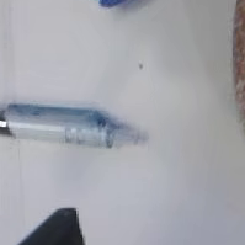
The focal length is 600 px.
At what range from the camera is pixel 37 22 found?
0.285 meters

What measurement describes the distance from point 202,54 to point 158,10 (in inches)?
1.12

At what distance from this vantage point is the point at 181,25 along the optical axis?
270mm

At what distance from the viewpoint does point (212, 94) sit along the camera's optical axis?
0.873 ft

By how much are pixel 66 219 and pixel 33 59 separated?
180 millimetres

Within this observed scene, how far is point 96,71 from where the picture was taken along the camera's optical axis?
279mm

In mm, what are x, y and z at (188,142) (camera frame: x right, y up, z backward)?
(29, -9, -269)

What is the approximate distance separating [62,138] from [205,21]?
8.1cm

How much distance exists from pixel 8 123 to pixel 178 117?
7.4 cm

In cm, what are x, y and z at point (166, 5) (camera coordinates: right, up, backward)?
(2.0, 5.3, -27.1)

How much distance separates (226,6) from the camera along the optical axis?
10.43 inches

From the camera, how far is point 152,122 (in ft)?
0.894

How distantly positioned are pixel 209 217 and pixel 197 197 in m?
0.010

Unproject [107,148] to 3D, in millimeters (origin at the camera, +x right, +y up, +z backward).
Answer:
(-6, -11, -273)

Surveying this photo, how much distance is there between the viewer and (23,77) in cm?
28.6

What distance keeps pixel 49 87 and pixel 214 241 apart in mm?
101

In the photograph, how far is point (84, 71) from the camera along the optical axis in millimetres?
280

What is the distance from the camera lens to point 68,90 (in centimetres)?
28.2
